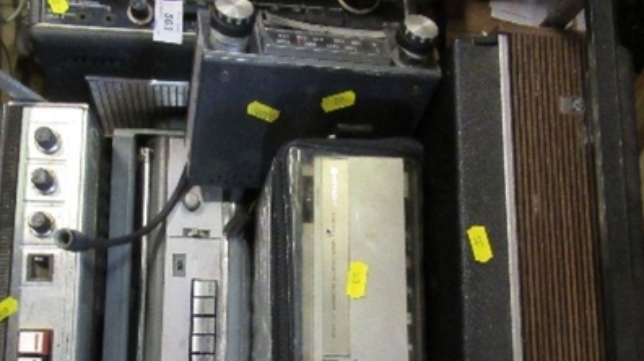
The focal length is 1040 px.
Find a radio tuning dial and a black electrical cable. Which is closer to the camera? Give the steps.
Radio tuning dial: pixel (231, 23), depth ≈ 58.2 cm
Black electrical cable: pixel (129, 238), depth ≈ 68.6 cm
Depths: 58.2 < 68.6
Answer: radio tuning dial
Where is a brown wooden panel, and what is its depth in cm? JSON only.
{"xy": [558, 277], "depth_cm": 57.5}
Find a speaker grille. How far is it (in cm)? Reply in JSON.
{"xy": [135, 101], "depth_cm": 75.4}
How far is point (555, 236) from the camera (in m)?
0.58
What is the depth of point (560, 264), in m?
0.58
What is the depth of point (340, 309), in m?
0.59
